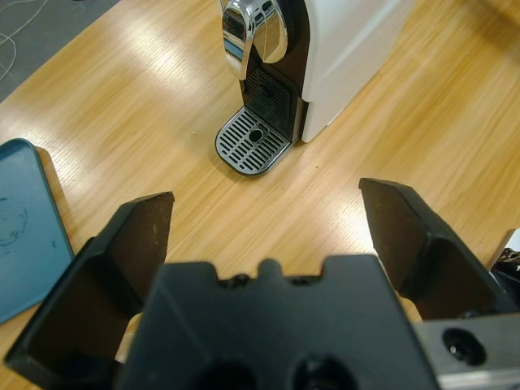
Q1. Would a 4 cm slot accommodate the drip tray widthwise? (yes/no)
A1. no

